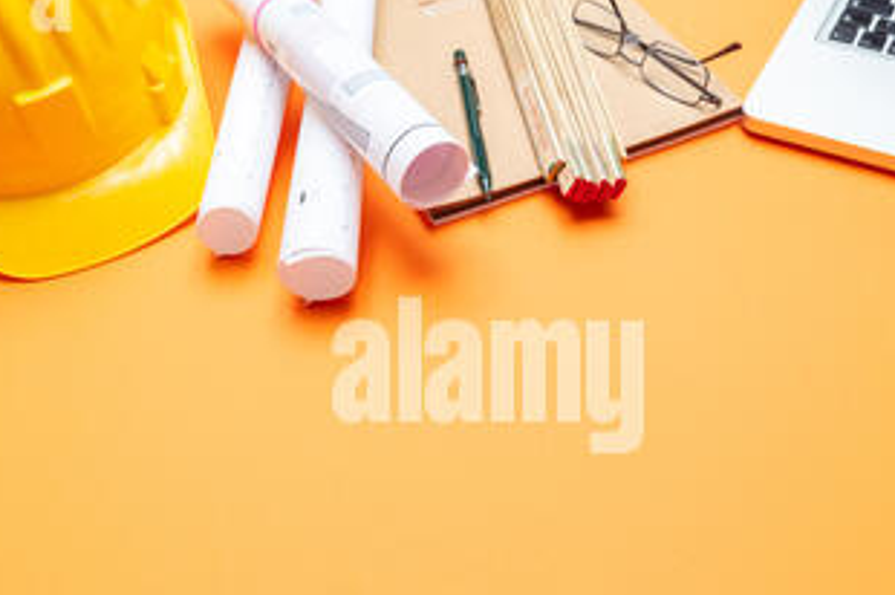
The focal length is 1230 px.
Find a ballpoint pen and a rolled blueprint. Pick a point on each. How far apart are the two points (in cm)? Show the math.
Ballpoint pen: at (474, 122), depth ≈ 104.3 cm
Rolled blueprint: at (243, 154), depth ≈ 100.0 cm
Gap across the image ≈ 19.0 cm
Depth gap = 104.3 − 100.0 = 4.3 cm
Total distance = √(gap across the image² + depth gap²) = √(19.0² + 4.3²) = 19.5 cm
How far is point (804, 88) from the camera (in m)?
1.035
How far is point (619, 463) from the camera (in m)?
0.887
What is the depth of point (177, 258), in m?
1.012
